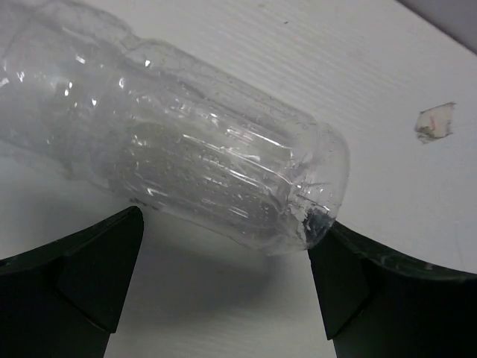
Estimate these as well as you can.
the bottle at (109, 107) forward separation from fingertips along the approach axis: 3 cm.
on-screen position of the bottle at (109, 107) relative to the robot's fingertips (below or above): Above.
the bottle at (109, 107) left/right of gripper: Left.
